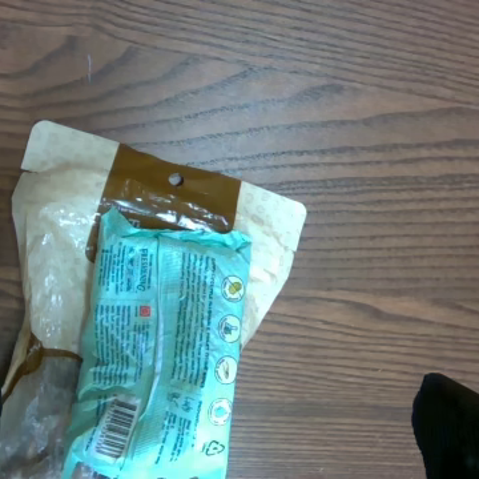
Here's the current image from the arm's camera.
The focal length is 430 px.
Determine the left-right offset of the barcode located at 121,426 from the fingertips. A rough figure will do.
Taken left-right from the claw, the barcode located at 121,426 is located 4cm to the left.
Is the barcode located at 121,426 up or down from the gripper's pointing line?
In the gripper frame, the vertical direction toward the barcode located at 121,426 is down.
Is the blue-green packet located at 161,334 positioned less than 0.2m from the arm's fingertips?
yes
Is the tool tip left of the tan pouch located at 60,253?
no
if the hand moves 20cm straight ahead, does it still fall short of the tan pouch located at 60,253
no
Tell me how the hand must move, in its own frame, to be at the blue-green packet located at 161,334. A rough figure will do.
In the end effector's frame, the offset from the fingertips to the blue-green packet located at 161,334 is 2cm to the left, 6cm down and 9cm forward.
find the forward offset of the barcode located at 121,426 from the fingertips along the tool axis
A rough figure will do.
Ignoring sideways offset, the barcode located at 121,426 is ahead of the fingertips along the approach axis by 7cm.
